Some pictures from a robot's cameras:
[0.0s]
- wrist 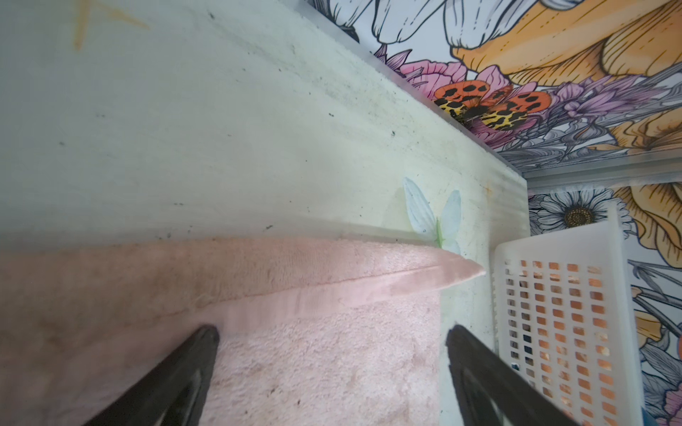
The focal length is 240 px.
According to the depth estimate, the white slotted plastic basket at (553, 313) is 0.23 metres from the camera.
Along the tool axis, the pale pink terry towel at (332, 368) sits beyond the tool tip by 0.02 metres.
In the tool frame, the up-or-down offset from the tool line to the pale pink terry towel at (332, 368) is 0.05 metres down.
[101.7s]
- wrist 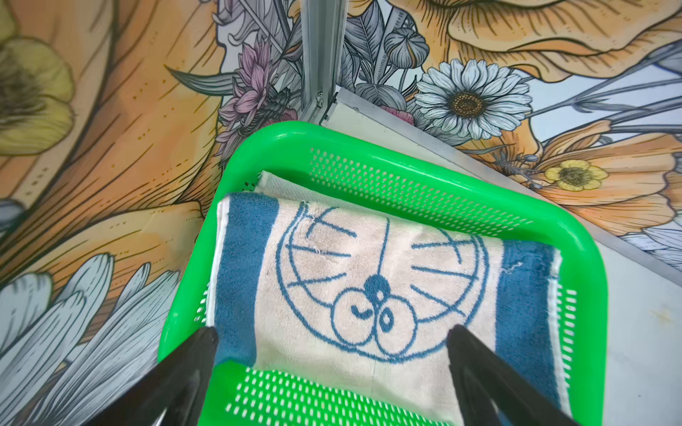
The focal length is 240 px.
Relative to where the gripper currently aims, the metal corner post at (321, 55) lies 0.01 metres left and 0.11 metres up.
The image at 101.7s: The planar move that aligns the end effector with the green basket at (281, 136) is 0.05 metres left and 0.04 metres up.
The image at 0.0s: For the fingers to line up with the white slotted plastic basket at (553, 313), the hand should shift 0.22 metres right.
